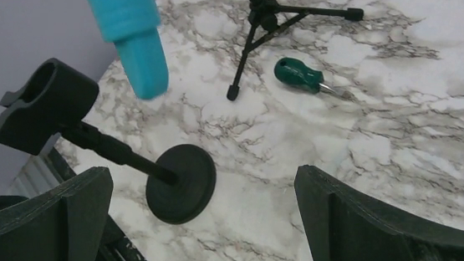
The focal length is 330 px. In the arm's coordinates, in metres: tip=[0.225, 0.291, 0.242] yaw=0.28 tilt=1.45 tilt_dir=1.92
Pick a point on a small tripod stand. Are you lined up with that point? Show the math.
Small tripod stand: at (260, 13)
Going straight down, the gripper lands at: (331, 257)
Offset right in the picture ≈ -0.015 m
Offset up in the picture ≈ 0.285 m
Picture right, in the arm's axes = (cos(yaw), sin(yaw)) = (cos(0.28), sin(0.28)) = (0.961, 0.276)
Picture up, in the arm's axes = (-sin(yaw), cos(yaw)) = (-0.276, 0.961)
Move = offset right × picture right + offset up × picture up = -0.015 × (0.961, 0.276) + 0.285 × (-0.276, 0.961) = (-0.093, 0.270) m
Target = tip + move = (0.225, 0.291) + (-0.093, 0.270) = (0.132, 0.561) m
Length of the move = √((-0.093)² + 0.270²) = 0.286 m
Lined up (within 0.02 m)? 0.286 ≥ 0.02, so no
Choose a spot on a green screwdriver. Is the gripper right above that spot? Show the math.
Green screwdriver: at (302, 74)
Going straight down, the gripper lands at: (331, 257)
Offset right in the picture ≈ 0.014 m (measured in the arm's xy plane; from this camera angle, the point appears left of the landing spot)
Offset up in the picture ≈ 0.199 m
Picture right, in the arm's axes = (cos(yaw), sin(yaw)) = (cos(0.28), sin(0.28)) = (0.961, 0.276)
Picture up, in the arm's axes = (-sin(yaw), cos(yaw)) = (-0.276, 0.961)
Move = offset right × picture right + offset up × picture up = 0.014 × (0.961, 0.276) + 0.199 × (-0.276, 0.961) = (-0.041, 0.195) m
Target = tip + move = (0.225, 0.291) + (-0.041, 0.195) = (0.184, 0.486) m
Length of the move = √((-0.041)² + 0.195²) = 0.199 m
Lined up (within 0.02 m)? 0.199 ≥ 0.02, so no
